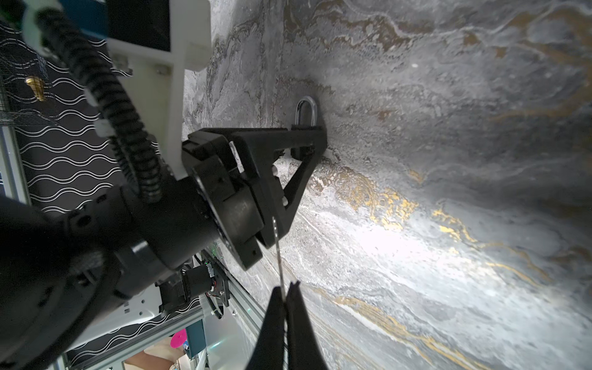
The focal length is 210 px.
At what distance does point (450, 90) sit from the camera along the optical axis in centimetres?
10.0

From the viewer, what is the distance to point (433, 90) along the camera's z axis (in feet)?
0.35

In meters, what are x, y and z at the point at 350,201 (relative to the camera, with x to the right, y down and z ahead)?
(0.050, 0.016, 0.158)

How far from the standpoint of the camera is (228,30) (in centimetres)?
28.1

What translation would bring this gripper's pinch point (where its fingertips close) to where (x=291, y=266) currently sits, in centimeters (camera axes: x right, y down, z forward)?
(0.8, 4.4, 14.6)

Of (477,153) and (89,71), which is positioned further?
(477,153)

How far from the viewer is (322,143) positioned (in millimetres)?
164

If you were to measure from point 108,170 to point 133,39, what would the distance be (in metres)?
0.73

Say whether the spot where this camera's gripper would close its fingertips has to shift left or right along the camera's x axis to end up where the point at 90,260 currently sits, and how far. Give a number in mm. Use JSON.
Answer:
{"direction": "left", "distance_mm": 89}

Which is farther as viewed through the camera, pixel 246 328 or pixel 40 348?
pixel 246 328

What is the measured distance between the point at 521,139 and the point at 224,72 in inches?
12.77

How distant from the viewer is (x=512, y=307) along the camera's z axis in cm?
9.3

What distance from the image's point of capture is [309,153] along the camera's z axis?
164 mm

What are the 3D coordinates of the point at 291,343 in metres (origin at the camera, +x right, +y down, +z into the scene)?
(0.002, 0.047, 0.064)

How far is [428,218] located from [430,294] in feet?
0.14

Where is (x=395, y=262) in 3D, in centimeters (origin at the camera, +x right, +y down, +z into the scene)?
(7.2, 5.1, 13.6)

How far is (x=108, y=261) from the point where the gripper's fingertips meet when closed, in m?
0.08

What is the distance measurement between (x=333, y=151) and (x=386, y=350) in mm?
143

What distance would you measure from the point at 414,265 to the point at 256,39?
0.25 metres

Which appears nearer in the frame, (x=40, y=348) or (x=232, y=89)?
(x=40, y=348)

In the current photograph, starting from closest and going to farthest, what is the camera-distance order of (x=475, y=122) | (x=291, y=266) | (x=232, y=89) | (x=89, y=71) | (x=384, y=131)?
(x=89, y=71) < (x=475, y=122) < (x=384, y=131) < (x=291, y=266) < (x=232, y=89)

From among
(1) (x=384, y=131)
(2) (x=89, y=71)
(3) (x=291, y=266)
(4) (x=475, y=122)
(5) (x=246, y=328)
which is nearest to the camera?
(2) (x=89, y=71)

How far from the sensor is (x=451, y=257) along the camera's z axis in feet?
0.36

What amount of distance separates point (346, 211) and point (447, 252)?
2.61 inches

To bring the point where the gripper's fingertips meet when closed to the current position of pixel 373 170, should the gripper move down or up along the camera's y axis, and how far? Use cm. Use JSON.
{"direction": "up", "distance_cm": 5.6}

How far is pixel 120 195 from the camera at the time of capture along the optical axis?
112mm

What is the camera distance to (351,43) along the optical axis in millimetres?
138
